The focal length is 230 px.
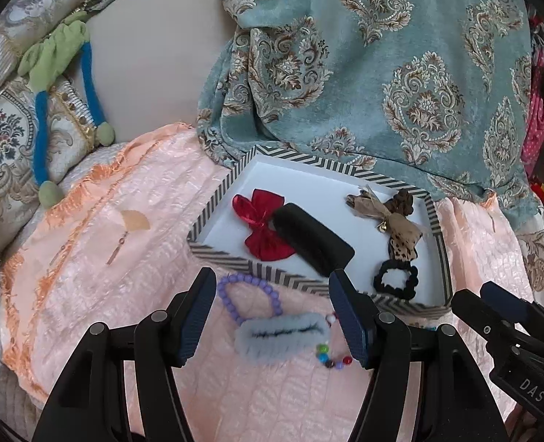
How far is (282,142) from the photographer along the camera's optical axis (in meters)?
0.429

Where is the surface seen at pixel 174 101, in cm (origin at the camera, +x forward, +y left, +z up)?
(47.8, 24.9, 30.4)

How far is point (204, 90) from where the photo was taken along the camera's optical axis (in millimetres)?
381

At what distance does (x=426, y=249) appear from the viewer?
0.939ft

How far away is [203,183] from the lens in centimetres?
36.6

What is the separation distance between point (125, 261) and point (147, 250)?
5.4cm

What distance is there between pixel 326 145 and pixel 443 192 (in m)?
0.263

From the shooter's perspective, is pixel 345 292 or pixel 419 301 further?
pixel 419 301

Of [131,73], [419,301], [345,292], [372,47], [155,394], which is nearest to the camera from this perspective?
[155,394]

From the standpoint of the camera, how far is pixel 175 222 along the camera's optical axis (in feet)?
0.916

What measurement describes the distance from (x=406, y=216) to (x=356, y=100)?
0.783ft

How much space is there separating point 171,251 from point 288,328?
15.8 cm

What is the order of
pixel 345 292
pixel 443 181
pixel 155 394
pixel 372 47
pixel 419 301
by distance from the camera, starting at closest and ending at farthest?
pixel 155 394 < pixel 345 292 < pixel 419 301 < pixel 372 47 < pixel 443 181

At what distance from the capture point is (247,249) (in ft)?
0.910

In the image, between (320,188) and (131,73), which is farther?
(131,73)

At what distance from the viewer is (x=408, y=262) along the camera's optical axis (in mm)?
257

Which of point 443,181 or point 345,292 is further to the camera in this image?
point 443,181

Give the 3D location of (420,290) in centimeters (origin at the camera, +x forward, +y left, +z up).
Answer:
(23.9, -19.5, -9.2)

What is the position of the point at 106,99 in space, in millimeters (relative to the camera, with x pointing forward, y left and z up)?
(471, 500, 366)

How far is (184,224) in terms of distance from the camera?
274 mm

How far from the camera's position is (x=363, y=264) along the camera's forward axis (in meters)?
0.269

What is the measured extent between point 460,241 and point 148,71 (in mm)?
762

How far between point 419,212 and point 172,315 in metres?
0.402
